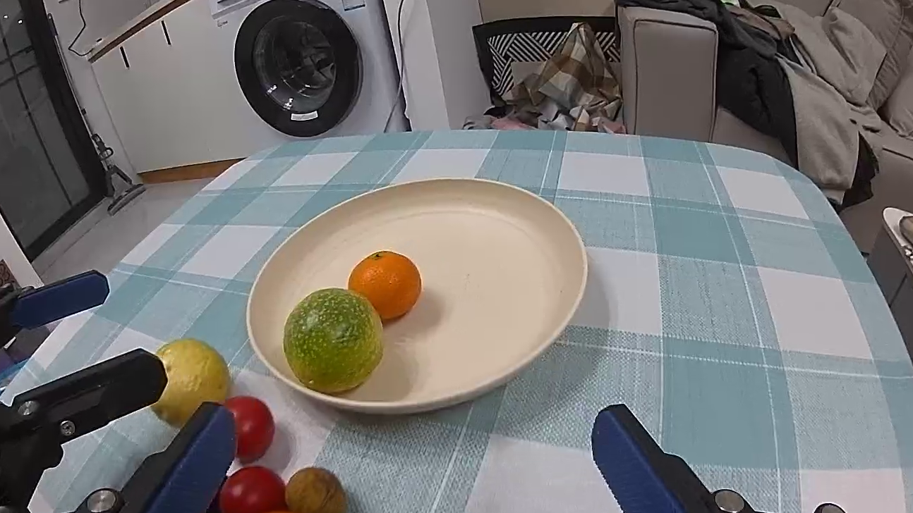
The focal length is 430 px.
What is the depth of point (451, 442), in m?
0.184
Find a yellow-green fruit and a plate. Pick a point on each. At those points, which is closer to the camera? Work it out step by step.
Yellow-green fruit: pixel (314, 494), depth: about 15.2 cm
Plate: pixel (502, 262), depth: about 26.4 cm
Compare the depths: 15.2 < 26.4
Closer to the camera: yellow-green fruit
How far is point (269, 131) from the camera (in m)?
1.527
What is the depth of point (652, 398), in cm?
17.7
